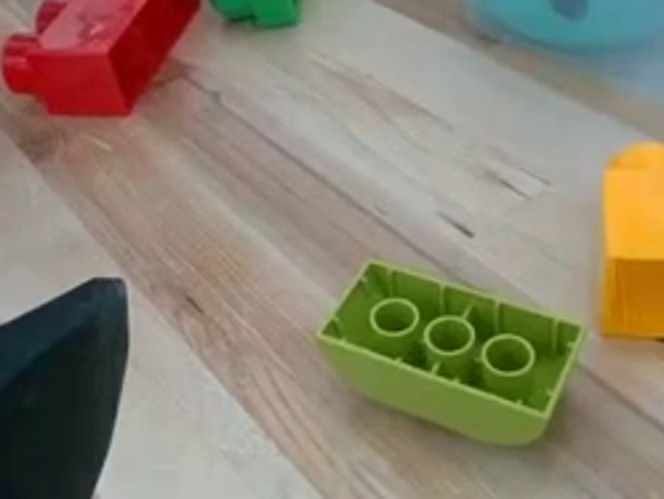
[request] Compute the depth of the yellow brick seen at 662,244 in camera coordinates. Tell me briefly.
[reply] 23 cm from the camera.
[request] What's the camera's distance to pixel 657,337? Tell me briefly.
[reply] The depth is 25 cm.
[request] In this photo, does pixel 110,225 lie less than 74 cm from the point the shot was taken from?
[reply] yes
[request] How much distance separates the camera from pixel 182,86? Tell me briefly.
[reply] Looks like 38 cm.
